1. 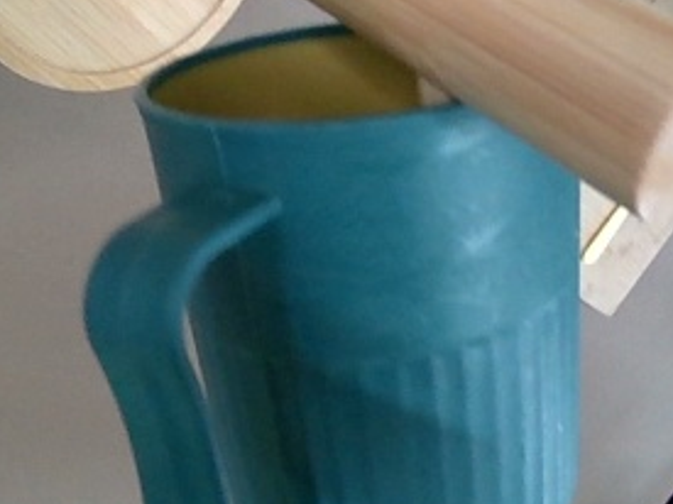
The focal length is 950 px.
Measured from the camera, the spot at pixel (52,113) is 404mm away.
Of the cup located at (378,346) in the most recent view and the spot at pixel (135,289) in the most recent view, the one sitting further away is the cup located at (378,346) in the most recent view.
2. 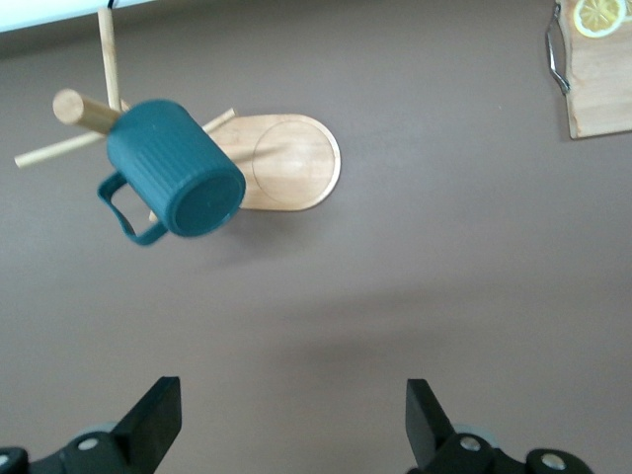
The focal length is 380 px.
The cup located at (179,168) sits 289mm from the camera.
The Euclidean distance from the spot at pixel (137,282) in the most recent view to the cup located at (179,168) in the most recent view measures 366mm.
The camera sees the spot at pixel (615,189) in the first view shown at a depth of 119mm.
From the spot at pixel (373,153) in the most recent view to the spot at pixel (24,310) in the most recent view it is 604mm.
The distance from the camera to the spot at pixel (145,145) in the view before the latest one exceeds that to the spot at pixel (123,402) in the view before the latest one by 301mm.
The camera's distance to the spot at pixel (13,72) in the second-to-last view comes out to 382mm.
